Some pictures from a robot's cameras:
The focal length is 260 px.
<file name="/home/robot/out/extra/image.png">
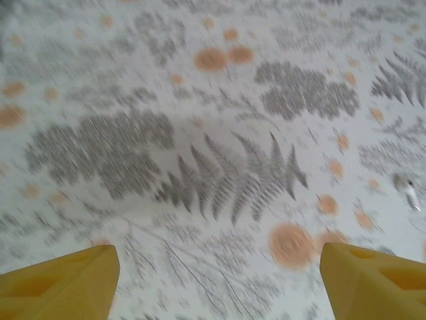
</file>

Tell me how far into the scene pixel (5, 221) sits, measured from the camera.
Around 24.1 cm.
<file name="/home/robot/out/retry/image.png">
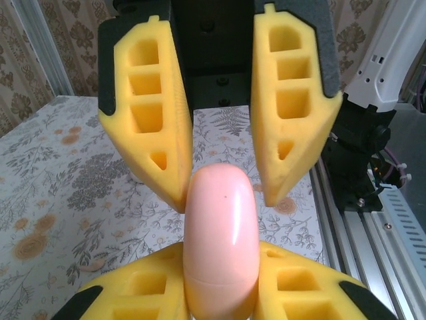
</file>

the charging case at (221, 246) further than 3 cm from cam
Yes.
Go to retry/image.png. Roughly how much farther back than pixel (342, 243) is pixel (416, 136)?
Around 20.1 cm.
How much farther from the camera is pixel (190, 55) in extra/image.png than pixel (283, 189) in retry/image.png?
25.4 cm.
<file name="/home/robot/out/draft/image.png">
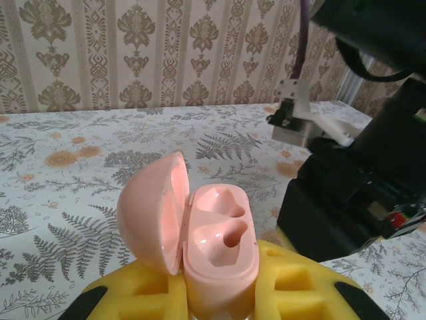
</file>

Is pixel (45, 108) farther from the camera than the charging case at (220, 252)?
Yes.
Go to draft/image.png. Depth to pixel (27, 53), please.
Around 42.0 cm.
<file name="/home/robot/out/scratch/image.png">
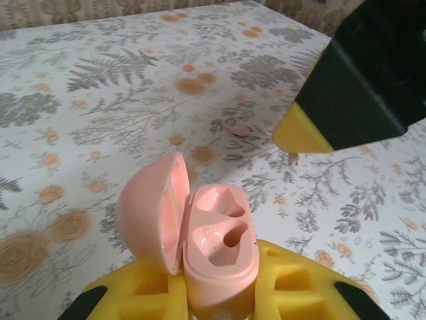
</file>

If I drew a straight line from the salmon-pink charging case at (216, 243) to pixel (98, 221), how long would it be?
Around 18.0 cm.
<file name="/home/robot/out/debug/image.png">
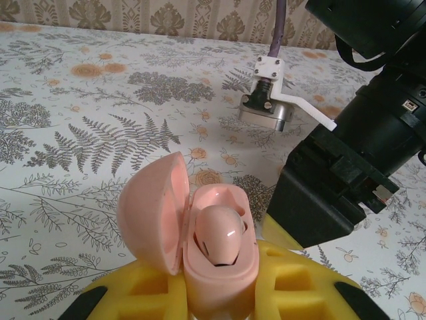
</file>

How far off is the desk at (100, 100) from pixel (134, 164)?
Around 12.2 cm.
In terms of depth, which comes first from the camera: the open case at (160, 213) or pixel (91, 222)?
The open case at (160, 213).
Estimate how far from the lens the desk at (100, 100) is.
Around 33.8 cm.
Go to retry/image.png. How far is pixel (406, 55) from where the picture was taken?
Around 33.0 cm.
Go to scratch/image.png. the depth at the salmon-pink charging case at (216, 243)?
Around 7.7 cm.
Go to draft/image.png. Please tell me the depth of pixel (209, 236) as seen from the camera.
Around 7.6 cm.
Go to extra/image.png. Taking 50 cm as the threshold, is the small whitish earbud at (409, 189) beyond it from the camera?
No.
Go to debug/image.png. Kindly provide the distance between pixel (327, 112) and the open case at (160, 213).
Around 44.1 cm.
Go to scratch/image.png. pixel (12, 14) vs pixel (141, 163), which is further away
Pixel (12, 14).
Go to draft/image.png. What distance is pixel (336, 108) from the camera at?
Around 80.3 cm.
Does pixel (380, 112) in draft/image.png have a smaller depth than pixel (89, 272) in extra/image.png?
No.
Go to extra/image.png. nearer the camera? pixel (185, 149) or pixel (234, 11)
Pixel (185, 149).
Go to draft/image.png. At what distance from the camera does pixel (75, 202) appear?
Around 32.0 cm.
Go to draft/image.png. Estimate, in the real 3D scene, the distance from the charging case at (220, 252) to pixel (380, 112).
Around 14.6 cm.
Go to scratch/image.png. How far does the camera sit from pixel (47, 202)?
Around 22.7 cm.
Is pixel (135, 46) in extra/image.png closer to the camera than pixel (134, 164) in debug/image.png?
No.
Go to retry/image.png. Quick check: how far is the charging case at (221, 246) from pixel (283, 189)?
Around 3.0 cm.
